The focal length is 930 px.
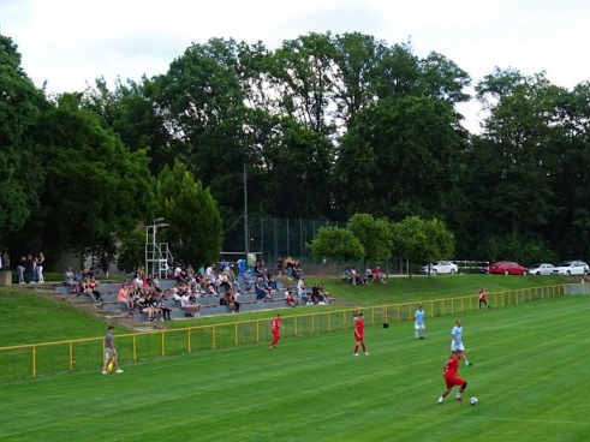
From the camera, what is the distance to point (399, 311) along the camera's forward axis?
194 feet

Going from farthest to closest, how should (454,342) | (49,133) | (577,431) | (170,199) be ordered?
(170,199), (49,133), (454,342), (577,431)

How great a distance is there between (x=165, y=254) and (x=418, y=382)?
132 ft

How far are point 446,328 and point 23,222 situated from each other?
24.0 m

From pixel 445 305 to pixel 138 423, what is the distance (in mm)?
44429

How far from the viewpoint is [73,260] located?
244ft

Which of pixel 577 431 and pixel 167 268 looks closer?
pixel 577 431

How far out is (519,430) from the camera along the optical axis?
2117 centimetres

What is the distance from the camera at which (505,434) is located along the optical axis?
68.3 ft

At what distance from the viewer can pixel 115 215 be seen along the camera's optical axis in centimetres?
6087

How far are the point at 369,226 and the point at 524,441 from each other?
57042 millimetres

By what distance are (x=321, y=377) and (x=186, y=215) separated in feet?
130

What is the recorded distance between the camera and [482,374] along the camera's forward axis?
3119 cm

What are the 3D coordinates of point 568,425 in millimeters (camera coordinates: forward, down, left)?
(21643, 4754, -6357)

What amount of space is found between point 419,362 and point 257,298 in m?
25.4

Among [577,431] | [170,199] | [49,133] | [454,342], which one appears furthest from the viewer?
[170,199]

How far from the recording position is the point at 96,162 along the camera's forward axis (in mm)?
58589

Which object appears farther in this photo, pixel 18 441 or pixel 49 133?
pixel 49 133

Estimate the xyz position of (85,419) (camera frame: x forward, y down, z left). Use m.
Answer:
(23.98, 5.09, 5.35)

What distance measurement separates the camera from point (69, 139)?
196 ft

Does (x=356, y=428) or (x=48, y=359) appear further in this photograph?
(x=48, y=359)

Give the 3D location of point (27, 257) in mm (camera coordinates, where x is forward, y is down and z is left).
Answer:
(56741, 2221, 16233)

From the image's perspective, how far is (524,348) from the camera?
128 feet
